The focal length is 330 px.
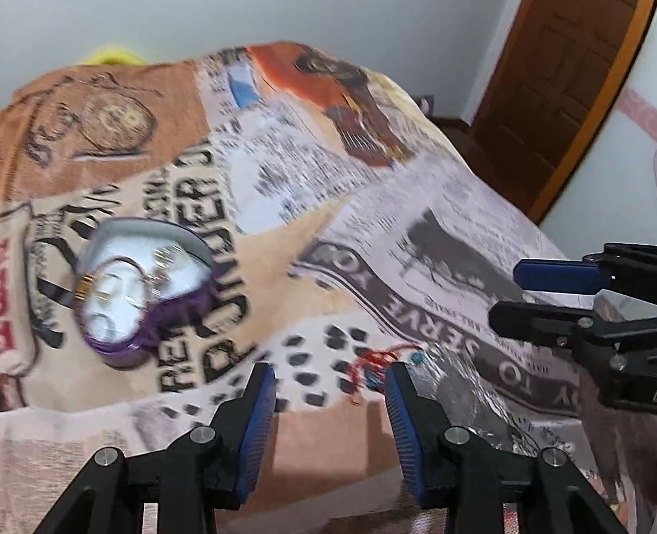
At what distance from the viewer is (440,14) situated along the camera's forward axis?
1.321 meters

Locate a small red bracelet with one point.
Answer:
(374, 365)

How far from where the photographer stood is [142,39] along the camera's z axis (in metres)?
0.884

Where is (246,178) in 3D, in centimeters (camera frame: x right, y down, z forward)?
(-7.6, -8.3, 29.6)

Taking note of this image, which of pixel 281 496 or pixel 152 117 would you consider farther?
pixel 152 117

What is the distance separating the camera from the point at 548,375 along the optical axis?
167 mm

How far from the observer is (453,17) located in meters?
1.357

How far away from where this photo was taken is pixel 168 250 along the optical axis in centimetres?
20.8

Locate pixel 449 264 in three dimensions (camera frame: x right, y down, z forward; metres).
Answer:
(0.094, -0.003, 0.247)

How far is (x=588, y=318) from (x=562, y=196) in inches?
49.43

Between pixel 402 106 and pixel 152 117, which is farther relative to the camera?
pixel 402 106

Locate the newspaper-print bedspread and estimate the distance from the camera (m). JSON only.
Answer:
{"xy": [439, 242], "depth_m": 0.266}

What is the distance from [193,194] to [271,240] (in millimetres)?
88

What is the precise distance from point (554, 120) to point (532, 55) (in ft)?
1.387

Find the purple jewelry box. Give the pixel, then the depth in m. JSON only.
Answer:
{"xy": [141, 286], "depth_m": 0.185}

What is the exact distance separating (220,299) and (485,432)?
0.600 ft

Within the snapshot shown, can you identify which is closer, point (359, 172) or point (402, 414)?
point (402, 414)

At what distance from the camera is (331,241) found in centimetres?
22.4

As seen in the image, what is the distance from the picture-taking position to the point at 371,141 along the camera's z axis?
45.4cm

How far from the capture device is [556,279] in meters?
0.155
